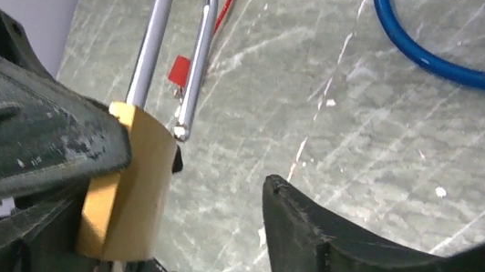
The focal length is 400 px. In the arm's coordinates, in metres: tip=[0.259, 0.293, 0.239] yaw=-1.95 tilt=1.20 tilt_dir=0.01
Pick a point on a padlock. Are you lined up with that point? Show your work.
Padlock: pixel (129, 180)
Where the gripper would land, going straight down: (185, 182)
Gap right in the image ≈ 0.012 m (as if seen from straight overhead; perspective puts the point's pixel left of the landing spot)
Gap up in the image ≈ -0.001 m
Image right, in the arm's axes = (cos(yaw), sin(yaw)) = (cos(-1.95), sin(-1.95)) = (-0.370, -0.929)
Image up, in the arm's axes = (-sin(yaw), cos(yaw)) = (0.929, -0.370)
Move = gap right × image right + gap up × image up = 0.012 × (-0.370, -0.929) + (-0.001) × (0.929, -0.370) = (-0.005, -0.011) m
New position = tip + move = (0.259, 0.293) + (-0.005, -0.011) = (0.254, 0.282) m
Length of the move = √((-0.005)² + (-0.011)²) = 0.012 m
Lined up (within 0.02 m)? 0.012 < 0.02, so yes
